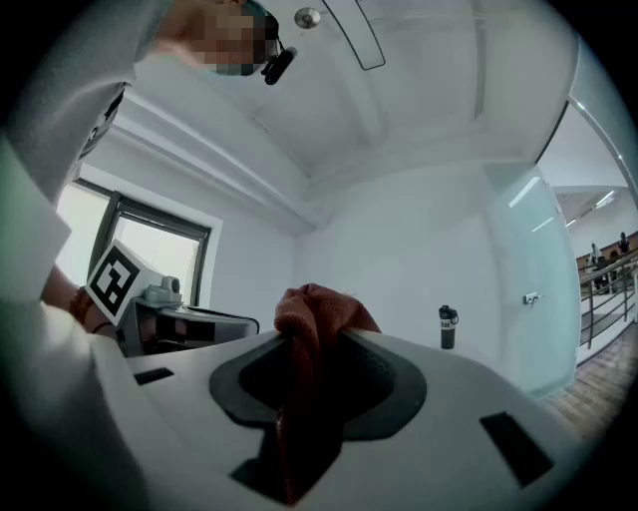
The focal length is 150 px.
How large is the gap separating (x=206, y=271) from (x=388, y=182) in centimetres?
207.8

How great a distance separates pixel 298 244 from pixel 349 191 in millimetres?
966

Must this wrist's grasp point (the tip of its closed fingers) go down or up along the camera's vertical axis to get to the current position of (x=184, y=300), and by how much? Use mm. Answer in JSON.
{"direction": "down", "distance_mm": 363}

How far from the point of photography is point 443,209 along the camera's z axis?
1.148m

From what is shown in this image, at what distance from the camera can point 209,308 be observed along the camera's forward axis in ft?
3.310

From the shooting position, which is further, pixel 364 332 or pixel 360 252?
pixel 360 252

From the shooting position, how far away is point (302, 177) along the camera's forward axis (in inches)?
89.60

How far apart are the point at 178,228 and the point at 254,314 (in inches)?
42.86

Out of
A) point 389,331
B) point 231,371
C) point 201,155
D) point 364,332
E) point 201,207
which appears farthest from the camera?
point 389,331

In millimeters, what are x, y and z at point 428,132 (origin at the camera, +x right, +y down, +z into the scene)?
(1430, -1611, 1365)

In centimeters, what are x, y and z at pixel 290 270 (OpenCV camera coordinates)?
(-35.2, 19.3, 186.9)

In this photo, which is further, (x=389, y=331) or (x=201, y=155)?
(x=389, y=331)

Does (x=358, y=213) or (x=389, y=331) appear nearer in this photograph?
(x=389, y=331)

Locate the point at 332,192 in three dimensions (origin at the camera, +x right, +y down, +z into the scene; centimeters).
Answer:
(19.0, -86.8, 195.6)

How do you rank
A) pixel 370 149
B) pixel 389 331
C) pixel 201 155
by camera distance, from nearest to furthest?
pixel 201 155 < pixel 389 331 < pixel 370 149

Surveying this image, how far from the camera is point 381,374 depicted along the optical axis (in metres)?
0.062

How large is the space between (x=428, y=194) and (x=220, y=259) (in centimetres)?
204.4

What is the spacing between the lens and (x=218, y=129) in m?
1.117

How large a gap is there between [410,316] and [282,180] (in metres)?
2.155

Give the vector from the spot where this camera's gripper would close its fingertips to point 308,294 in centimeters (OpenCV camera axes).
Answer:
(-0.1, -2.2, 1.1)

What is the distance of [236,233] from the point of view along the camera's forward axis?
4.306 feet

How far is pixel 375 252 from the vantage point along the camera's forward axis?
1.450 m

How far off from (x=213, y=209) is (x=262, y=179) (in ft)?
1.702

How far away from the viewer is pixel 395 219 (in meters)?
1.399

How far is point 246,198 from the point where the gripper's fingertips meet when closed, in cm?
142.3

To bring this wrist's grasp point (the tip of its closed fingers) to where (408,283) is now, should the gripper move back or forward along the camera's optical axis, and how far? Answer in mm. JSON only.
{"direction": "forward", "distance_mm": 1114}

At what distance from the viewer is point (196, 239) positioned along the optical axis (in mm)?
1244
